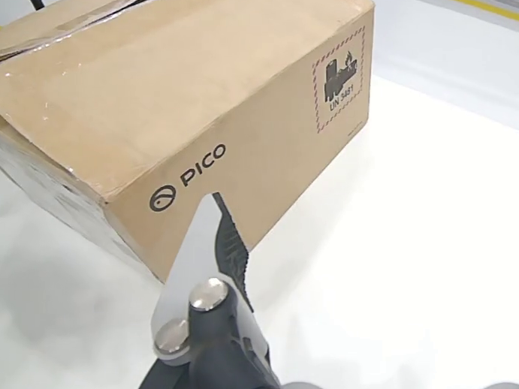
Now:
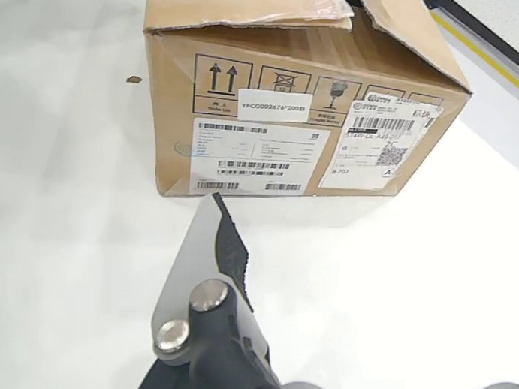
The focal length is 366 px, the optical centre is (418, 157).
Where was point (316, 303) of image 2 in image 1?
[363, 370]
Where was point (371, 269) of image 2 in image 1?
[410, 313]
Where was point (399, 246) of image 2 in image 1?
[434, 276]
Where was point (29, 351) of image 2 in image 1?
out of view
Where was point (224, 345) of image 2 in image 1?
on the gripper
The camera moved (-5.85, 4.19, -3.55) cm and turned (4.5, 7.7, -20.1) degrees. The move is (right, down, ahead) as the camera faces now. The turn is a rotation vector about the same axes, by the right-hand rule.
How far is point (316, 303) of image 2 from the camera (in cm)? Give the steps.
Same point in image 1: (363, 370)
Lens distortion: small
Without the rotation = (363, 370) rotated by (-4.5, -7.7, 20.1) degrees = (225, 376)
Disparity in x = 225 - 316 = -91 px
Pixels from centre = 225 - 418 = -193 px
Depth = (focal length * move right - pixels from centre * move ahead) / disparity = (366 * (-5.85) - (-193) * (-3.55)) / (-91) = (-2141.1 - 685.15) / (-91) = -2826.25 / (-91) = 31.1 cm
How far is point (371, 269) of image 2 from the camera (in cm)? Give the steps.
Same point in image 1: (410, 313)
Lens distortion: small
Without the rotation = (410, 313) rotated by (-4.5, -7.7, 20.1) degrees = (298, 330)
Disparity in x = 298 - 371 = -73 px
Pixels from centre = 298 - 418 = -120 px
Depth = (focal length * move right - pixels from centre * move ahead) / disparity = (366 * (-5.85) - (-120) * (-3.55)) / (-73) = (-2141.1 - 426) / (-73) = -2567.1 / (-73) = 35.2 cm
